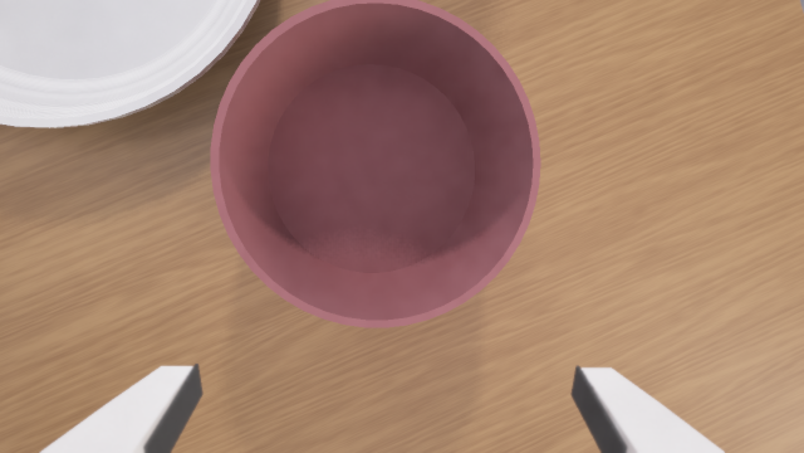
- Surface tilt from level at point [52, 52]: 0°
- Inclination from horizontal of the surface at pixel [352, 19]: 88°
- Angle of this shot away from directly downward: 8°
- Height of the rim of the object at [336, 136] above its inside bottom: 61 mm
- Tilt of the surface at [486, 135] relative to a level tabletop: 79°
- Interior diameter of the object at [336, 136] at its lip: 118 mm
